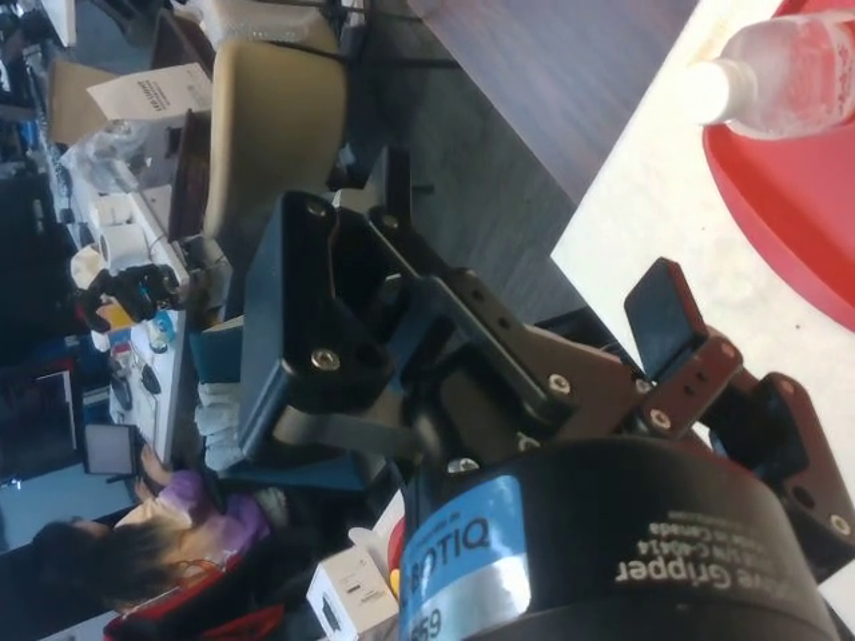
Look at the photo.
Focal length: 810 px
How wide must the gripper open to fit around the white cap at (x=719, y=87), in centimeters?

3.4 cm

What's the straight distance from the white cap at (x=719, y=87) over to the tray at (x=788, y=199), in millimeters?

269 mm

